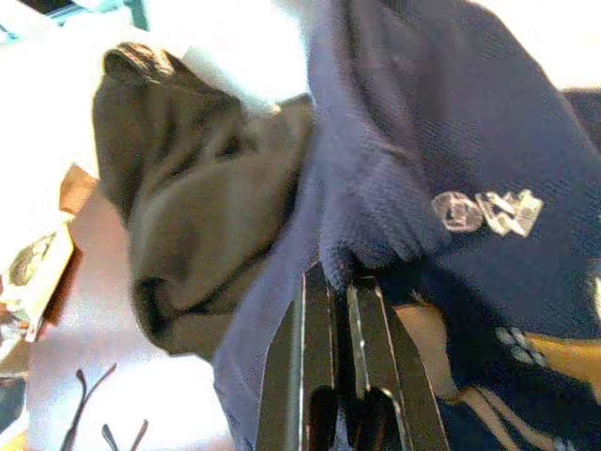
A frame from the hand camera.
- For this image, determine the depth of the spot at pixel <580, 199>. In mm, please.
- 86 millimetres.
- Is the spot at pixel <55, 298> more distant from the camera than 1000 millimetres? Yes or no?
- No.
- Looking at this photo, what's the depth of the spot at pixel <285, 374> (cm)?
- 6.6 centimetres.
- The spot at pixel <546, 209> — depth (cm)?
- 8.9 centimetres.
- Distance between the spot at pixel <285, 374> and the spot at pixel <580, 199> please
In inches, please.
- 3.0 inches.
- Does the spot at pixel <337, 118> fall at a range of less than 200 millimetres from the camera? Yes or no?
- Yes.
